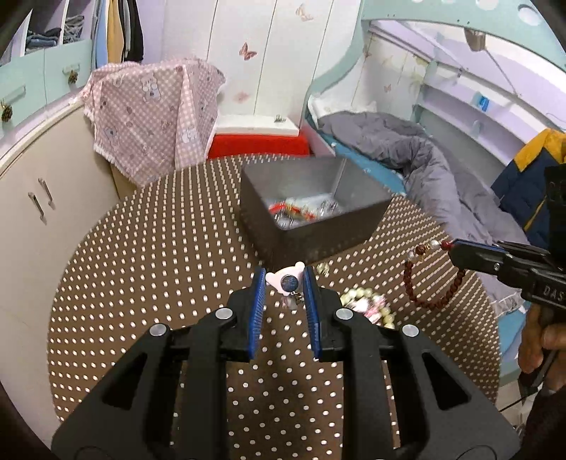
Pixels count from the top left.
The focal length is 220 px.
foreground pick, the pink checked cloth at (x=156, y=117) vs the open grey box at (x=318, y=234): open grey box
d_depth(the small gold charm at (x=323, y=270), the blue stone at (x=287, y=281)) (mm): 98
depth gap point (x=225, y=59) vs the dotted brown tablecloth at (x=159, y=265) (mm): 980
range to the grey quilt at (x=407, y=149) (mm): 978
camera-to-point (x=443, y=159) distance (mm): 793
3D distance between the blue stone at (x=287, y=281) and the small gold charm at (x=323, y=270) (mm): 106
